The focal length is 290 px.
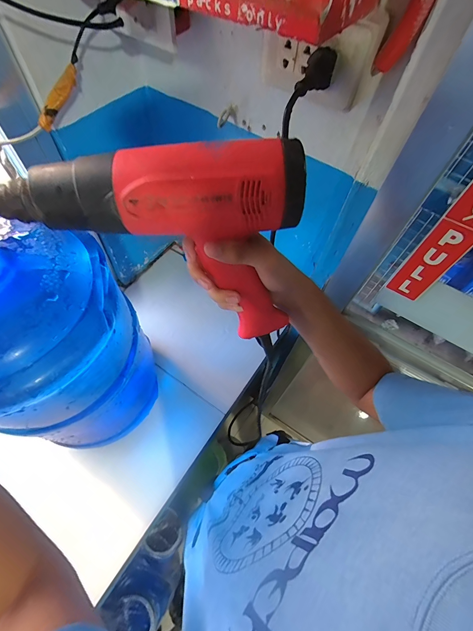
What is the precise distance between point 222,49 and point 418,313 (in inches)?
19.25

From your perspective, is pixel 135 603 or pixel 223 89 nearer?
pixel 223 89

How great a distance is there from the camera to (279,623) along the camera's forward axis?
0.593 feet

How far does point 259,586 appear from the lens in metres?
0.210

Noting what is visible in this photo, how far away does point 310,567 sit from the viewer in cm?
20.1

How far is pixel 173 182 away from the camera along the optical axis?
0.719 feet

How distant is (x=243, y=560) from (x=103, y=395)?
0.263m

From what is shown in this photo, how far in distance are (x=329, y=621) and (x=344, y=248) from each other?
454mm

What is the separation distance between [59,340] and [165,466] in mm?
413

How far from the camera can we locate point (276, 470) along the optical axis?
1.184 ft

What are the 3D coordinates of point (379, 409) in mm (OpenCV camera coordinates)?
(185, 122, 378)

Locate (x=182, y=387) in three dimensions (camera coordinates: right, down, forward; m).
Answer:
(-0.123, 0.164, 0.658)

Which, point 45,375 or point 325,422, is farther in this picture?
point 325,422

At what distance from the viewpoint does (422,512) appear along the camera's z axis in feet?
0.625

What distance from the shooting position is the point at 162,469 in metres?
0.592

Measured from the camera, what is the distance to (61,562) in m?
0.263

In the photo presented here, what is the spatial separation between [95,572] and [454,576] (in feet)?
1.892

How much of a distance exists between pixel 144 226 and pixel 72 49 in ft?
1.080

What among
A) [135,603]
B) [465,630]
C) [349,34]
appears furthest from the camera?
[135,603]

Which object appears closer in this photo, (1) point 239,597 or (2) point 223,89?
(1) point 239,597

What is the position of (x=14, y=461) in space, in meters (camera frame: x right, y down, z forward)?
(-0.410, 0.270, 0.536)

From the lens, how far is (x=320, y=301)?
1.148ft

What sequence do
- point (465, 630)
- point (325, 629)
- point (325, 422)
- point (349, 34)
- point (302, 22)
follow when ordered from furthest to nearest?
1. point (325, 422)
2. point (349, 34)
3. point (302, 22)
4. point (325, 629)
5. point (465, 630)
